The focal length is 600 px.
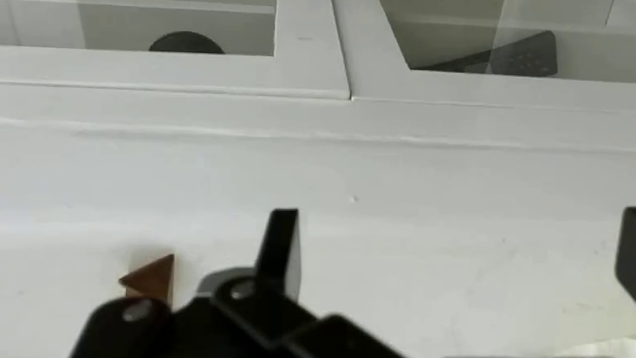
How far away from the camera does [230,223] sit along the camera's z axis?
0.280 m

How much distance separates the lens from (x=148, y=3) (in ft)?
2.028

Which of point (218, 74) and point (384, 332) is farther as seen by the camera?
point (218, 74)

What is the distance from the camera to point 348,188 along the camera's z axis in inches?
11.89

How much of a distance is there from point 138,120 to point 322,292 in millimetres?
142

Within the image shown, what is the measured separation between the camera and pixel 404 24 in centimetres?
63.4

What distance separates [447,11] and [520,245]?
19.53 inches

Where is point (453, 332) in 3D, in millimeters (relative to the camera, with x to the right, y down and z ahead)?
(74, 83, 323)

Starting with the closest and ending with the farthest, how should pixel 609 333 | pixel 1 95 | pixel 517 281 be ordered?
1. pixel 517 281
2. pixel 609 333
3. pixel 1 95

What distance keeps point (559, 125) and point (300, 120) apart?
6.57 inches

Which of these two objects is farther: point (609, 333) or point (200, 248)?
point (609, 333)

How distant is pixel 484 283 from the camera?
0.998 ft

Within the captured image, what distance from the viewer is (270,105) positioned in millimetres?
369

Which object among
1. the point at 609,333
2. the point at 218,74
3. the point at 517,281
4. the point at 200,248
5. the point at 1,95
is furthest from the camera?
the point at 218,74

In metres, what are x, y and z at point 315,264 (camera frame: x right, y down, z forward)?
(-0.001, 0.041, 0.291)

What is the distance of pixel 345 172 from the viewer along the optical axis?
313mm

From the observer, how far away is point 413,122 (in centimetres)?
36.5

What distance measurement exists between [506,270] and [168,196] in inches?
6.73

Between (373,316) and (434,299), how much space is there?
33 mm

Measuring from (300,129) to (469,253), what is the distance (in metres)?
0.119

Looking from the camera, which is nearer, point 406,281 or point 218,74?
point 406,281

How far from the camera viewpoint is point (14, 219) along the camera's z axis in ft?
0.895

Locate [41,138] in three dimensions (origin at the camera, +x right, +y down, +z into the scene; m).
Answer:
(-0.144, -0.021, 0.319)
